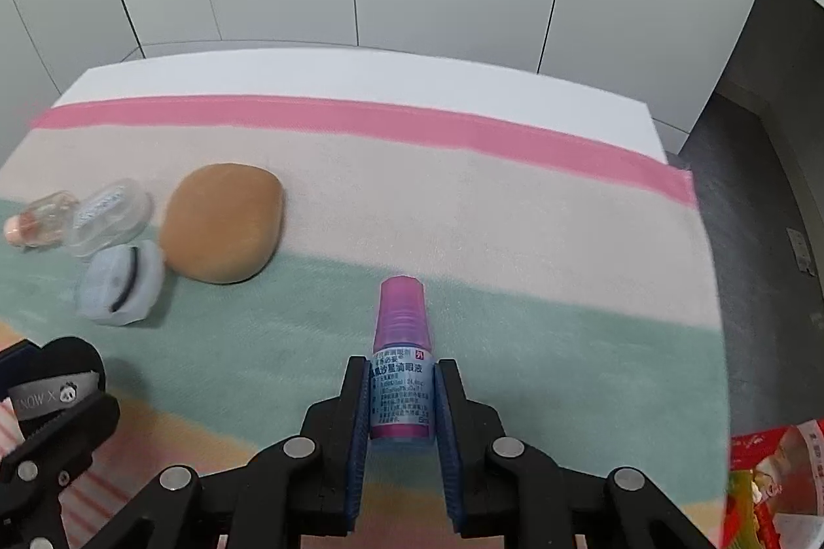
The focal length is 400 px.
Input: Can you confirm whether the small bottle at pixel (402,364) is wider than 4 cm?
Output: no
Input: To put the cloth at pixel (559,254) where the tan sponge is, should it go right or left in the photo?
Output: left
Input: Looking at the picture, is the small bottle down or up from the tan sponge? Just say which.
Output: down
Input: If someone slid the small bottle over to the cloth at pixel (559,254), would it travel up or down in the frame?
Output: up
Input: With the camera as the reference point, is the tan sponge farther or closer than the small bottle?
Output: farther
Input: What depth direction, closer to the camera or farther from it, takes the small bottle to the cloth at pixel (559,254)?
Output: farther
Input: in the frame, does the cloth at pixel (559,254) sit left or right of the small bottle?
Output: right
